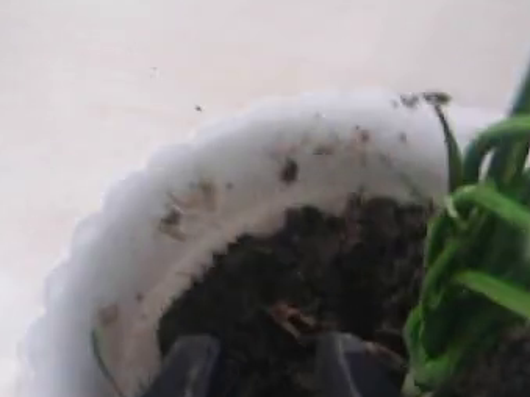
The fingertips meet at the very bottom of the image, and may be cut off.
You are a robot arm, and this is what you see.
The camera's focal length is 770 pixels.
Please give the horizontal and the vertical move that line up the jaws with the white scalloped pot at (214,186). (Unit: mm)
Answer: The offset is 13 mm left and 8 mm up.
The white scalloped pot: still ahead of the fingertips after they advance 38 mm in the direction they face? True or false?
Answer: True.
